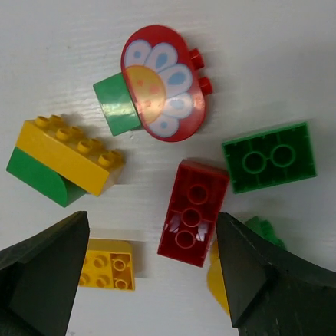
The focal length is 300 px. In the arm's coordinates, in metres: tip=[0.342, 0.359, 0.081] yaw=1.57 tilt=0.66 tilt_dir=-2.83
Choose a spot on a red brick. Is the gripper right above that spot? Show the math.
Red brick: pixel (192, 211)
Going straight down, the gripper lands at: (170, 197)
Offset right in the image ~ 0.013 m
Offset up in the image ~ -0.011 m
Image right, in the arm's axes = (cos(yaw), sin(yaw)) = (cos(1.57), sin(1.57)) = (0.001, 1.000)
Image up, in the arm's axes = (-sin(yaw), cos(yaw)) = (-1.000, 0.001)
Move = offset right * image right + offset up * image up = 0.013 * (0.001, 1.000) + (-0.011) * (-1.000, 0.001) = (0.011, 0.013) m
New position = tip + move = (0.342, 0.359) + (0.011, 0.013) = (0.353, 0.372) m
Length of the move = sqrt(0.011**2 + 0.013**2) = 0.017 m
Lined up (within 0.02 m)? 0.017 < 0.02, so yes
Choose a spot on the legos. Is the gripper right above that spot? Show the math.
Legos: pixel (68, 157)
Going straight down, the gripper lands at: (170, 197)
Offset right in the image ~ -0.062 m
Offset up in the image ~ 0.024 m
Image right, in the arm's axes = (cos(yaw), sin(yaw)) = (cos(1.57), sin(1.57)) = (0.001, 1.000)
Image up, in the arm's axes = (-sin(yaw), cos(yaw)) = (-1.000, 0.001)
Move = offset right * image right + offset up * image up = -0.062 * (0.001, 1.000) + 0.024 * (-1.000, 0.001) = (-0.024, -0.062) m
New position = tip + move = (0.342, 0.359) + (-0.024, -0.062) = (0.318, 0.297) m
Length of the move = sqrt((-0.024)**2 + (-0.062)**2) = 0.066 m
Lined up (within 0.02 m)? 0.066 >= 0.02, so no
